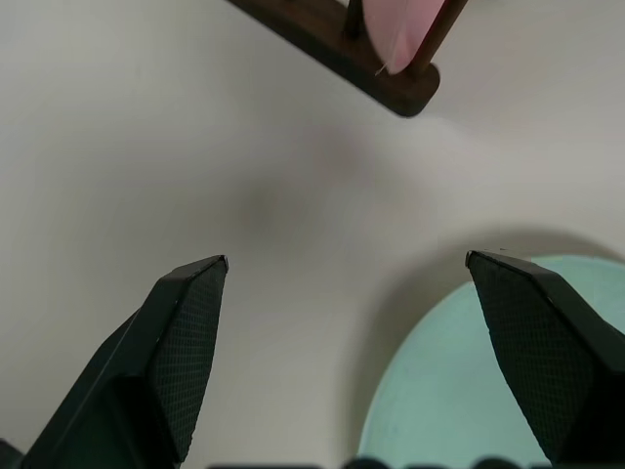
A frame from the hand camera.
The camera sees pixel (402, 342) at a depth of 0.185 m.
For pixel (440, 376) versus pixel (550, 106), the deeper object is pixel (550, 106).
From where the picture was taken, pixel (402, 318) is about 0.187 m away.
